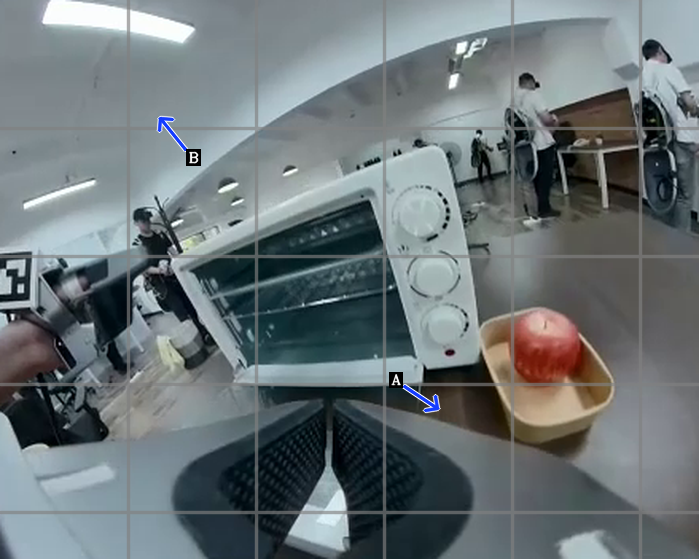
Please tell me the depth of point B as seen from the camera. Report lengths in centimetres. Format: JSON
{"estimate_cm": 286}
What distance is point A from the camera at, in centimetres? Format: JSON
{"estimate_cm": 27}
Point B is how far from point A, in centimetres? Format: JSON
{"estimate_cm": 503}
